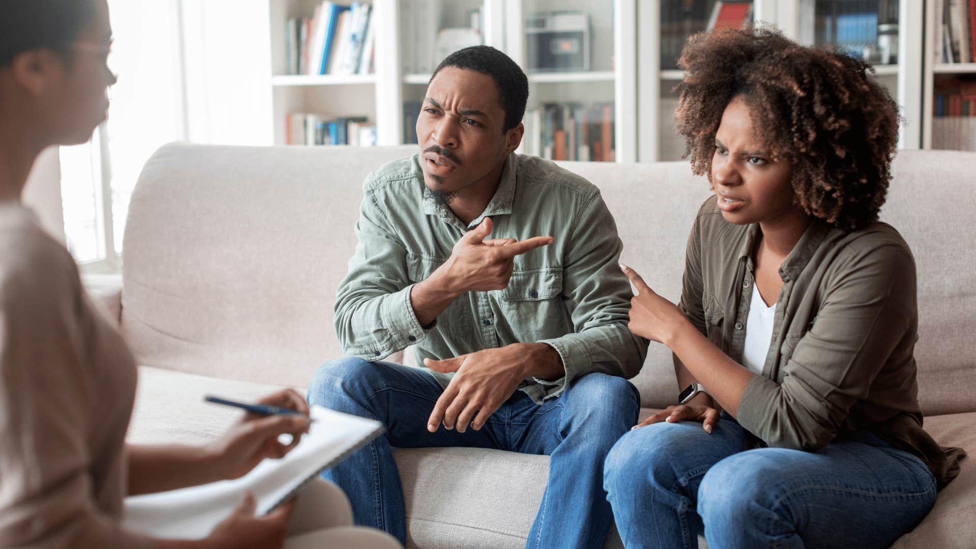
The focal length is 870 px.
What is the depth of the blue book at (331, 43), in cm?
317.0
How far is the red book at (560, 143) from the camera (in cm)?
306.8
